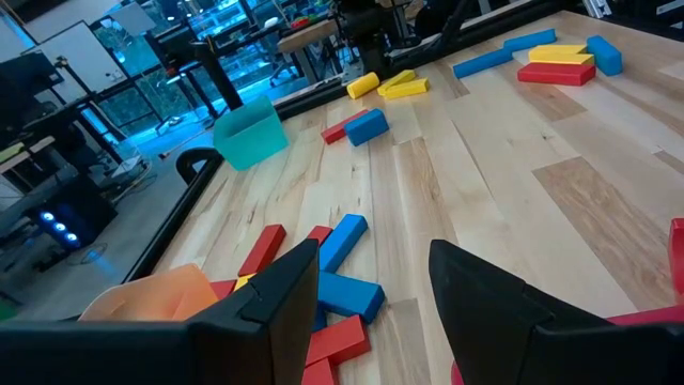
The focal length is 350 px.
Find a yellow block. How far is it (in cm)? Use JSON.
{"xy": [414, 87], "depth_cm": 60.4}
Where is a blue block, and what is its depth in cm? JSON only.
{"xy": [350, 297], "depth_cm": 28.5}
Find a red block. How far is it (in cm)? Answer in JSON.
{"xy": [262, 255], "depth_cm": 38.4}
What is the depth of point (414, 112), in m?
0.550
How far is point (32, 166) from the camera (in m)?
3.323
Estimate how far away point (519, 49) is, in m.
0.574
